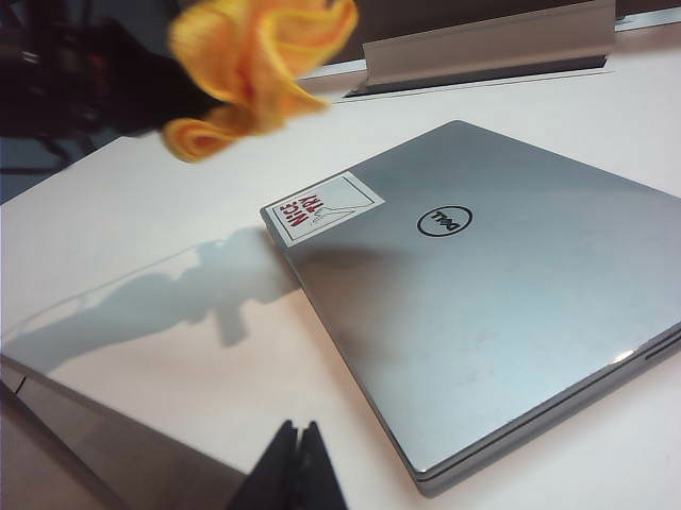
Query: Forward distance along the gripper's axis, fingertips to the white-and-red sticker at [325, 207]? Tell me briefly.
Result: Estimated 32.6 cm.
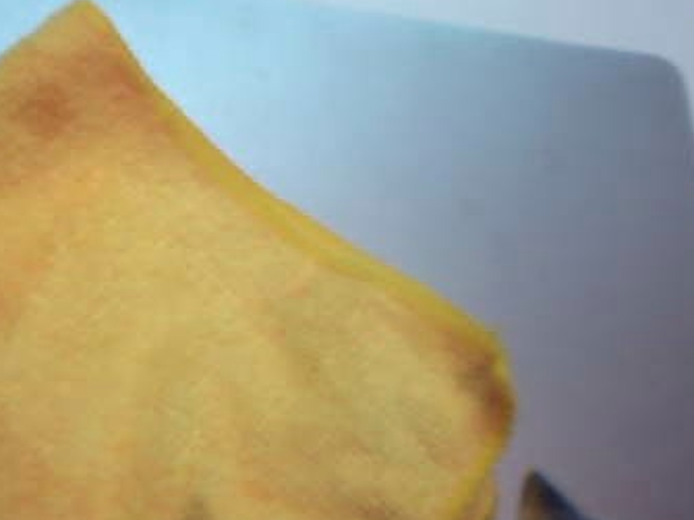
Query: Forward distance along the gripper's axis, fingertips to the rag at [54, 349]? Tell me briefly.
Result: Estimated 8.7 cm.
